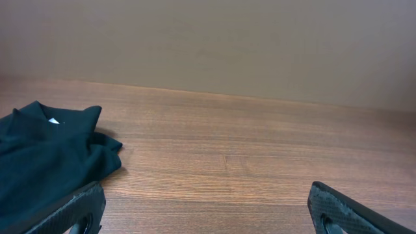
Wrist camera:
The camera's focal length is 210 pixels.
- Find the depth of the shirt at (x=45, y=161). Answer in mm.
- 260 millimeters.
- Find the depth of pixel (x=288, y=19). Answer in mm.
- 537 millimeters.
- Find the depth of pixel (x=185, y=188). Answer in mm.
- 312 millimeters.
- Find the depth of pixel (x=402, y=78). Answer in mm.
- 647 millimeters.
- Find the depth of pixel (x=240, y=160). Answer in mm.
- 382 millimeters.
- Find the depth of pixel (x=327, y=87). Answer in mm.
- 647 millimeters.
